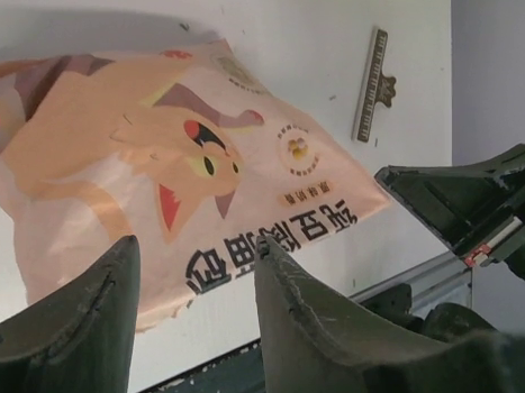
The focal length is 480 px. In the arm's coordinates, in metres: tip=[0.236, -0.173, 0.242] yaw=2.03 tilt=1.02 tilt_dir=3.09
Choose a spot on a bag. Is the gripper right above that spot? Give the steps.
Bag: pixel (144, 146)
Where the gripper would land: (50, 215)
Error right in the image ~ 0.054 m
Error up in the image ~ 0.036 m
Image right, in the arm's axes = (cos(yaw), sin(yaw)) = (cos(2.03), sin(2.03)) = (-0.443, 0.896)
Image up, in the arm's axes = (-sin(yaw), cos(yaw)) = (-0.896, -0.443)
Move = error right * image right + error up * image up = 0.054 * (-0.443, 0.896) + 0.036 * (-0.896, -0.443) = (-0.056, 0.032) m
New position = tip + move = (0.236, -0.173) + (-0.056, 0.032) = (0.180, -0.141) m
Length of the move = sqrt((-0.056)**2 + 0.032**2) = 0.064 m
Lined up (within 0.02 m)? 0.064 >= 0.02, so no
